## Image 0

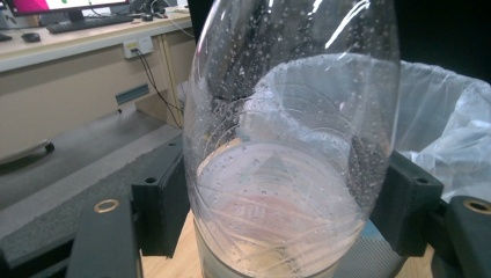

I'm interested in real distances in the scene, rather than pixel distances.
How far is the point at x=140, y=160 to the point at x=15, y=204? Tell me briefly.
Approximately 0.64 m.

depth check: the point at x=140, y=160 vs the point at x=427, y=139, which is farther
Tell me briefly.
The point at x=140, y=160 is further.

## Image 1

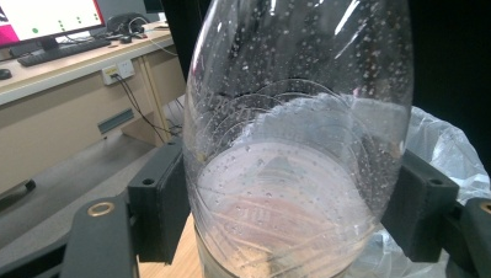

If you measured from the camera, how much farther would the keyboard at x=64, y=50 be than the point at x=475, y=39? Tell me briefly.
Looks like 0.71 m.

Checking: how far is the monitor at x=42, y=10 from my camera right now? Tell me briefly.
1.40 m.

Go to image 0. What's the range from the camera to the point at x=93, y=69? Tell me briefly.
The camera is 1.28 m from the point at x=93, y=69.

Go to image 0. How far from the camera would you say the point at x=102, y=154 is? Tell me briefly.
It's roughly 1.65 m from the lens.

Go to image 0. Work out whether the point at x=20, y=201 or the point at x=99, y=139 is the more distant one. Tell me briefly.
The point at x=99, y=139 lies farther out.

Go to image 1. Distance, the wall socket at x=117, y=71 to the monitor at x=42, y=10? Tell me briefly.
Around 0.49 m, point to point.

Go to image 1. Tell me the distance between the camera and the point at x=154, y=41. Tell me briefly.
The depth is 1.57 m.

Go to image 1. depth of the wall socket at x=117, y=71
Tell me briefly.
The camera is 1.42 m from the wall socket at x=117, y=71.

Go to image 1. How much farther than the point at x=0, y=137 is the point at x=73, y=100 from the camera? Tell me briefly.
0.18 m.

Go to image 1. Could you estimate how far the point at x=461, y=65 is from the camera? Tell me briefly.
It's 0.78 m away.

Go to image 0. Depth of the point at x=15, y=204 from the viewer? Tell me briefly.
Around 1.31 m.

